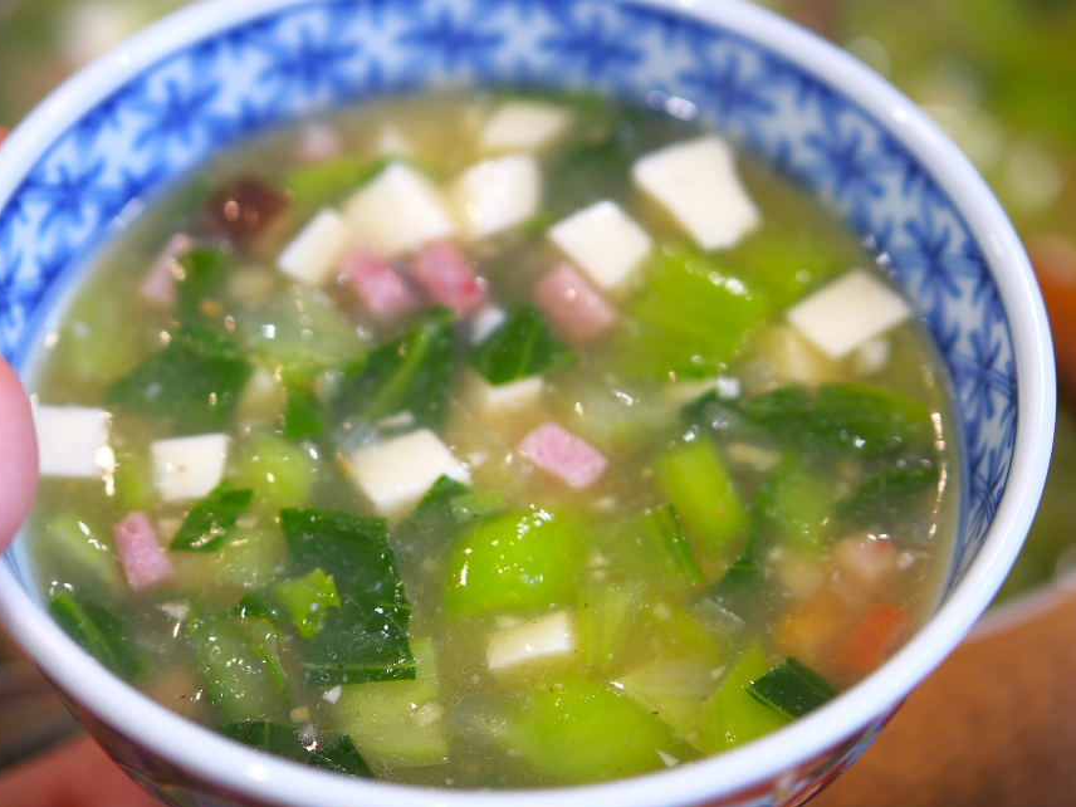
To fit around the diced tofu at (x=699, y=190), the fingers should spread 10 millimeters.
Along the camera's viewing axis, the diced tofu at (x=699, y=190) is 185 millimeters out.
